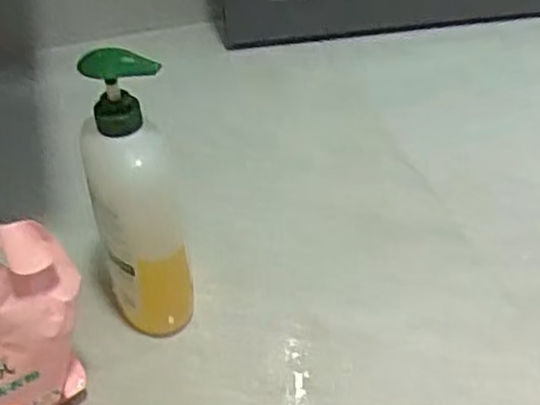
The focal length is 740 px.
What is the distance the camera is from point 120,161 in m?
0.582

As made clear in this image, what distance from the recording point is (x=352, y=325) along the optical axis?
0.693 meters

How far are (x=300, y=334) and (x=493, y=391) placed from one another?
0.176m

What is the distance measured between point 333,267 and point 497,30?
57.9cm

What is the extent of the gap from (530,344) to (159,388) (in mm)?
334

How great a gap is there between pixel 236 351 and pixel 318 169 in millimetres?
266

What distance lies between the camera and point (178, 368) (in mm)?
664

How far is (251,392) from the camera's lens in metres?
0.644

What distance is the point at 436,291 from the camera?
28.28 inches

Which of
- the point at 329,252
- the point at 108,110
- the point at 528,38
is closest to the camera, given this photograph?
the point at 108,110

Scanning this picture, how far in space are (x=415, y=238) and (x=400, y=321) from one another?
0.106 m

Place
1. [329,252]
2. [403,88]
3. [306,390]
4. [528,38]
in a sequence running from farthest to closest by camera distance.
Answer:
[403,88] → [528,38] → [329,252] → [306,390]

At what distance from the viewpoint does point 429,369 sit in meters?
0.653

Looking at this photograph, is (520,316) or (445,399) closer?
(445,399)

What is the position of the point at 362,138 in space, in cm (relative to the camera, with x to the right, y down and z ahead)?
(11.1, -7.7, 88.9)

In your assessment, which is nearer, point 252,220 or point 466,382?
point 466,382

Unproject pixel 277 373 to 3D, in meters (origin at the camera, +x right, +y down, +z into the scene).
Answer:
(0.006, 0.151, 0.655)

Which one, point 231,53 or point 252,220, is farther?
point 231,53

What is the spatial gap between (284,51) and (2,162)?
42.4cm

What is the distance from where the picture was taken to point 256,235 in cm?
77.5

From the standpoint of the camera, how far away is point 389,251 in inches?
29.99

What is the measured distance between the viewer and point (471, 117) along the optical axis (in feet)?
2.931

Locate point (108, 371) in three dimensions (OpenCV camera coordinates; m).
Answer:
(-0.141, 0.148, 0.657)
